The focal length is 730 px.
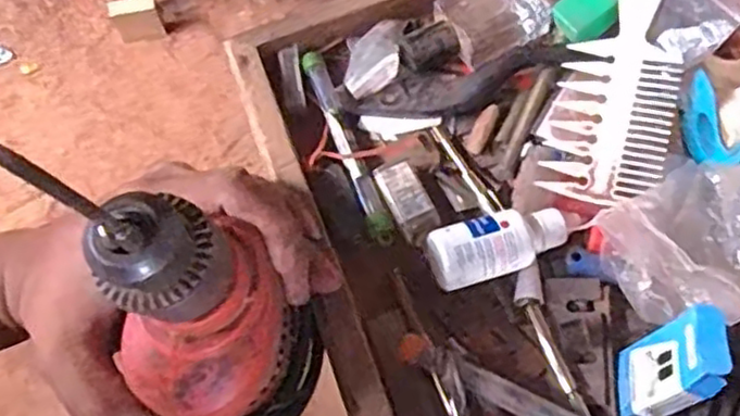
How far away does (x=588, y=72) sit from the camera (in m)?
0.392

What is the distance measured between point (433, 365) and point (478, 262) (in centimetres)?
5.6

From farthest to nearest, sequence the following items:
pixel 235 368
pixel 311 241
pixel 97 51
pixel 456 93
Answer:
pixel 97 51, pixel 456 93, pixel 311 241, pixel 235 368

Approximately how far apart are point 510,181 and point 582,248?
5.8 centimetres

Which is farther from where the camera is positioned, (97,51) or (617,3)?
(97,51)

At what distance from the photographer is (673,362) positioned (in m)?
0.316

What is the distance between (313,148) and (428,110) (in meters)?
0.070

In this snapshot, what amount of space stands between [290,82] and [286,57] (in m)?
0.017

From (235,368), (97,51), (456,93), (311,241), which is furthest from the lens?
(97,51)

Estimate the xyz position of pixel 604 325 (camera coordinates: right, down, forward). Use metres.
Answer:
(0.120, 0.060, 0.367)

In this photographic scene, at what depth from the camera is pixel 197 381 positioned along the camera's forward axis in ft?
1.037

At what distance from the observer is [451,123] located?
429 mm

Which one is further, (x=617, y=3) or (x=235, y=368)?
(x=617, y=3)

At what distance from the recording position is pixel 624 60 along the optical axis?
383mm

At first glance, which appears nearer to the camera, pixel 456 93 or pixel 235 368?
pixel 235 368

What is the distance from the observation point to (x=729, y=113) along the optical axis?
351 mm

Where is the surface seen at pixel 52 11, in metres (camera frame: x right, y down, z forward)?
(-0.756, -0.477, 1.835)

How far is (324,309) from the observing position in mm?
365

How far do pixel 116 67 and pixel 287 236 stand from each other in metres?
1.551

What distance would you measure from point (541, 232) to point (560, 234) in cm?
1.3

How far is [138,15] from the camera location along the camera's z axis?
69.89 inches

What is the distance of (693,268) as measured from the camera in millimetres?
324

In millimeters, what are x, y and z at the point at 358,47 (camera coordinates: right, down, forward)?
(-7, -99, 446)
